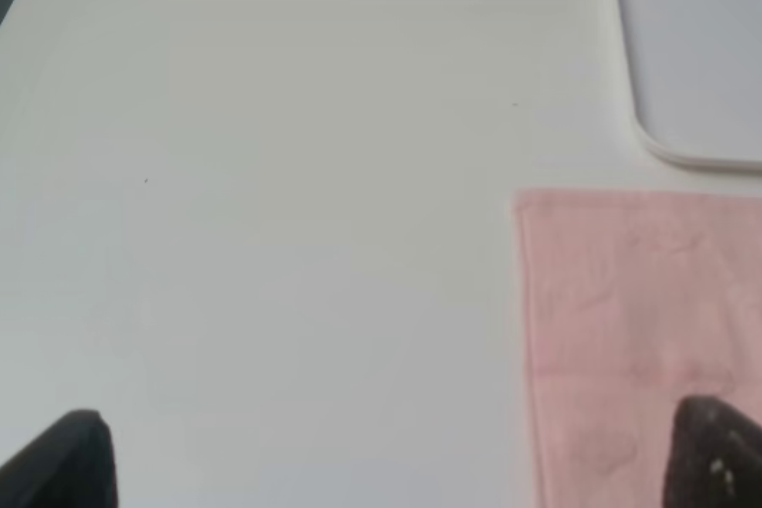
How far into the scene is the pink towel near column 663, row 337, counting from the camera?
380 mm
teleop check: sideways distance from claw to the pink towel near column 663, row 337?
132 mm to the right
